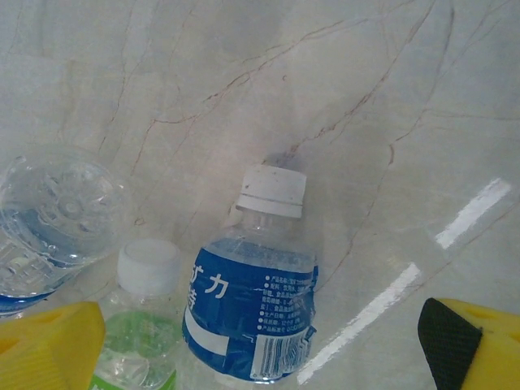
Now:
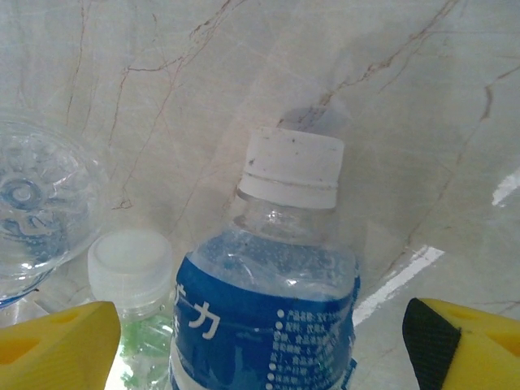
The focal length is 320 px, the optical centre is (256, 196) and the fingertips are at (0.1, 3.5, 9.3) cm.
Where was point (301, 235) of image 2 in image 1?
[279, 233]
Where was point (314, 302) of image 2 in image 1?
[288, 272]
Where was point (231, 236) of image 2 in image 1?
[233, 234]
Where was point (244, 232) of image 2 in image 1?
[242, 231]
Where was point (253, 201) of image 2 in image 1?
[248, 212]
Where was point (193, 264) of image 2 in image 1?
[208, 251]
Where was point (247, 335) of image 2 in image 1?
[246, 292]
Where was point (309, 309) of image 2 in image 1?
[285, 276]
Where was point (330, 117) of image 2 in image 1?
[297, 160]
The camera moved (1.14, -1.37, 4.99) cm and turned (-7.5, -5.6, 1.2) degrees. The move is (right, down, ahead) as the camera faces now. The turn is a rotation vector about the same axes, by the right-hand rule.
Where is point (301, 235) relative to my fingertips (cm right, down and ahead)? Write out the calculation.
In image 1: (279, 233)
Lens distortion: small
With the camera's turn undone = (279, 233) rotated by (7.5, 5.6, -1.2) degrees = (311, 190)
Parallax in y = 190 - 235 = -45 px
Pixels from centre = 190 - 196 = -6 px
Depth = (focal length · move down - pixels from centre · move ahead) / parallax = (320 · (-1.37) - (-6) · 4.99) / (-45) = (-438.4 - (-29.94)) / (-45) = -408.46 / (-45) = 9.1 cm
Right of the camera = (x - centre x) · depth / focal length = (301 - 256) · 9.1 / 320 = 1.3 cm
Down from the camera = (y - centre y) · depth / focal length = (235 - 196) · 9.1 / 320 = 1.1 cm
From the fingertips = (right, down, depth) - fingertips = (1.3, 1.1, 9.1) - (0.1, 3.5, 9.3) = (1.2, -2.4, -0.2) cm
Would closing now pinch that exact spot? no
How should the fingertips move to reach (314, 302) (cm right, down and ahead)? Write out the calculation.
In image 1: (288, 272)
Lens distortion: small
With the camera's turn undone = (288, 272) rotated by (7.5, 5.6, -1.2) degrees = (320, 229)
Parallax in y = 229 - 302 = -73 px
Pixels from centre = 229 - 196 = 33 px
Depth = (focal length · move down - pixels from centre · move ahead) / parallax = (320 · (-1.37) - 33 · 4.99) / (-73) = (-438.4 - 164.67) / (-73) = -603.07 / (-73) = 8.3 cm
Right of the camera = (x - centre x) · depth / focal length = (314 - 256) · 8.3 / 320 = 1.5 cm
Down from the camera = (y - centre y) · depth / focal length = (302 - 196) · 8.3 / 320 = 2.7 cm
From the fingertips = (right, down, depth) - fingertips = (1.5, 2.7, 8.3) - (0.1, 3.5, 9.3) = (1.4, -0.8, -1.0) cm
Would closing now pinch that exact spot? maybe
